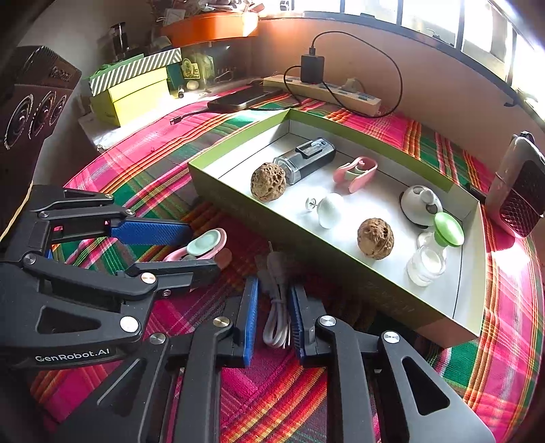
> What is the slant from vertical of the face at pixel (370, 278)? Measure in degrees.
~2 deg.
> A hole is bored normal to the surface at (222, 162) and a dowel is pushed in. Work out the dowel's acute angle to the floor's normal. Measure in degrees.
~89 deg.
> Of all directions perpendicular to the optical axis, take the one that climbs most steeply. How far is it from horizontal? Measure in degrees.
~39 deg.
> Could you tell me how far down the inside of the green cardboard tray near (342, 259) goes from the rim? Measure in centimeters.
~3.4 cm.
